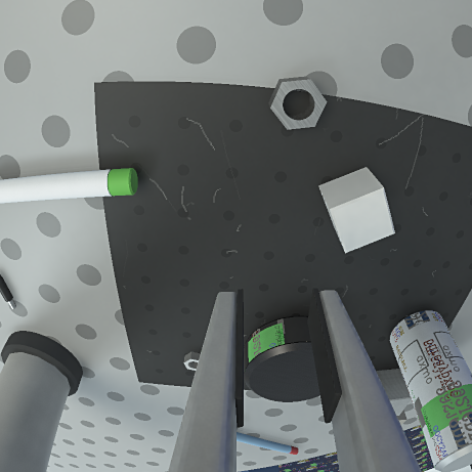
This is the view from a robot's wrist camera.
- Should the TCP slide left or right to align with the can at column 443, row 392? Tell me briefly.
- right
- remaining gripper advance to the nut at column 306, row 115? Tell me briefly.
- 3.9 inches along the approach axis.
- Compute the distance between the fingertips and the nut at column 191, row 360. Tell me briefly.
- I estimate 7.8 inches.
